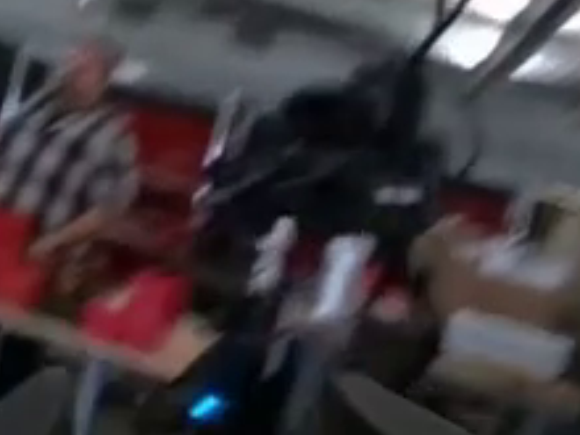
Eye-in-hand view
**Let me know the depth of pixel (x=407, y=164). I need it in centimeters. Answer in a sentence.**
Along the camera's viewing axis, pixel (x=407, y=164) is 63.1 cm out.

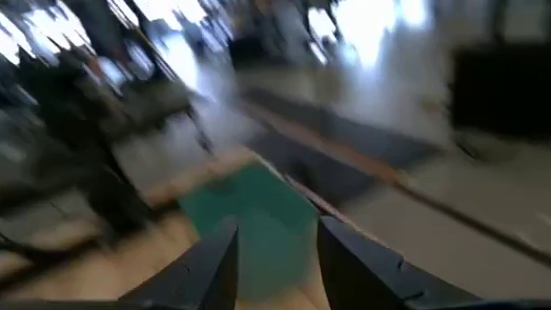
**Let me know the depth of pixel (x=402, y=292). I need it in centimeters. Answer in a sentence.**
Along the camera's viewing axis, pixel (x=402, y=292) is 6.2 cm out.

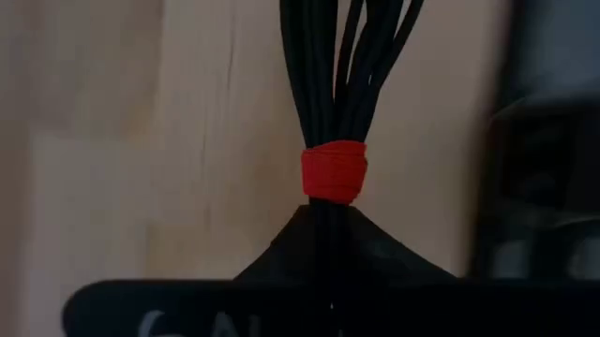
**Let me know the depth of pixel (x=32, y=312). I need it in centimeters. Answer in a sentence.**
Along the camera's viewing axis, pixel (x=32, y=312) is 13.0 cm out.

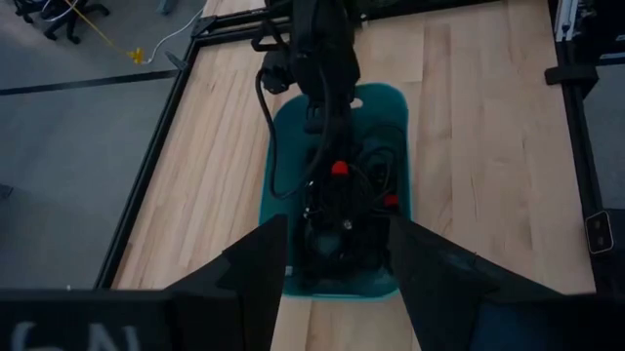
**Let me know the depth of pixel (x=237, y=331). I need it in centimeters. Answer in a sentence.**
Along the camera's viewing axis, pixel (x=237, y=331) is 5.6 cm out.

